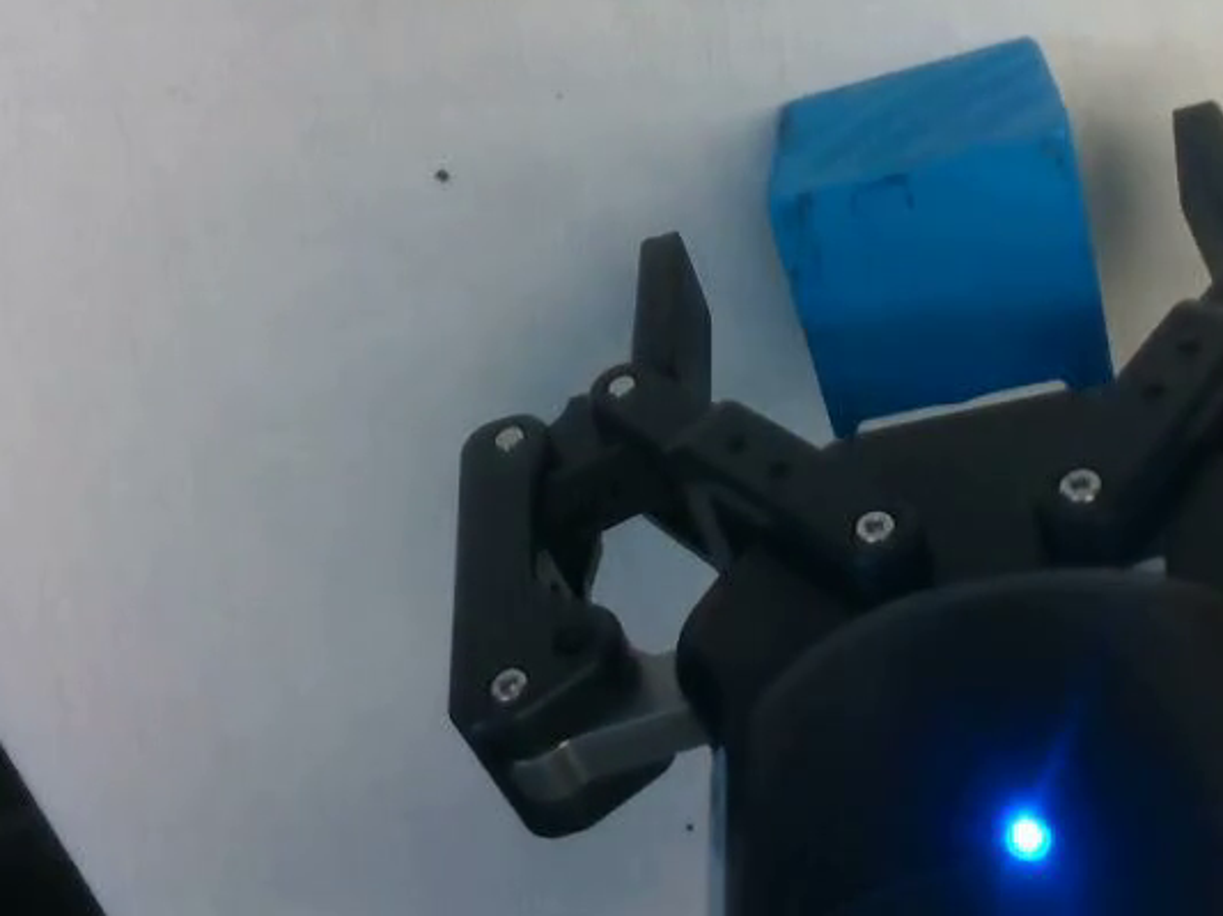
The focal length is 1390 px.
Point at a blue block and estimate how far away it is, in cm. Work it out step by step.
Pixel: (925, 182)
Endpoints: (786, 267), (1085, 206)
Apparent span = sqrt((1085 - 786)^2 + (267 - 206)^2) = 305 px
Real span: about 4.9 cm
Distance from the camera = focal length * real span / apparent span = 1390 * 4.9 / 305 = 22.3 cm
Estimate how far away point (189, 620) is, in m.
0.346
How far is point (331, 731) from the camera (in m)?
0.361
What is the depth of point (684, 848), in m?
0.372
